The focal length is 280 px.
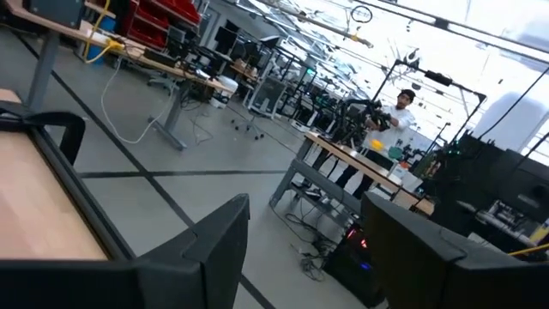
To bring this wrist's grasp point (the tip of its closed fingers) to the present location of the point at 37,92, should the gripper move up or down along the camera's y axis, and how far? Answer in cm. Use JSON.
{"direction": "up", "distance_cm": 52.1}

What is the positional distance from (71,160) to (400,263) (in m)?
0.68

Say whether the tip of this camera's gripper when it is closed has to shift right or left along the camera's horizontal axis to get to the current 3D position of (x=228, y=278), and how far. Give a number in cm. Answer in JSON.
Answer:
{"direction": "left", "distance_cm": 2.4}

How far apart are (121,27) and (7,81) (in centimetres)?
205.4

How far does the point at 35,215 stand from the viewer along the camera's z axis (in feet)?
1.17

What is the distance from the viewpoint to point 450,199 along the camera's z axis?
227.1 centimetres

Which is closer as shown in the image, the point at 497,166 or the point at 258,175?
the point at 497,166

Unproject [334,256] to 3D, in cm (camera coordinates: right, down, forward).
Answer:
(46.0, 80.5, 221.2)

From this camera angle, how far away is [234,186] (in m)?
2.84

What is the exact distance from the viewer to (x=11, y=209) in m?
0.35

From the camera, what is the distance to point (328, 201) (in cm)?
280.9

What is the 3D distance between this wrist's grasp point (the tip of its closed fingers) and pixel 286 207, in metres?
2.88

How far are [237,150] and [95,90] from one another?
74.93 inches

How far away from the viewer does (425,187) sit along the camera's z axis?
2.32 m

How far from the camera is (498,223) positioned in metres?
2.04

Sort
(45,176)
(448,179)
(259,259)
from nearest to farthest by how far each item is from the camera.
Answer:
(45,176) → (259,259) → (448,179)

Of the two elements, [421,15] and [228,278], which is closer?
[228,278]

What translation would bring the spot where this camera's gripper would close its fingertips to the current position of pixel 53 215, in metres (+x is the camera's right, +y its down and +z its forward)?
(-0.314, 0.061, 0.261)

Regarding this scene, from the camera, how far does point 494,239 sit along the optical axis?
205.0 cm

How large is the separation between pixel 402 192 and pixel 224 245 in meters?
2.35

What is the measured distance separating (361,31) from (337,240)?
3.57 meters

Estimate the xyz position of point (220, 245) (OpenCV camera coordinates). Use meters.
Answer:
(-0.014, 0.022, 0.069)

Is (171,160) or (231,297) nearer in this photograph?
(231,297)

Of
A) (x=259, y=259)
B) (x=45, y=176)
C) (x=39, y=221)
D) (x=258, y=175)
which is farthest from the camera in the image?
(x=258, y=175)

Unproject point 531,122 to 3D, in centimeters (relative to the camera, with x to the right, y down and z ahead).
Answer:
(328.1, -43.6, 353.5)

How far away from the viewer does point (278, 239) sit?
7.635 feet

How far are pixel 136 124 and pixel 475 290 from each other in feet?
11.23
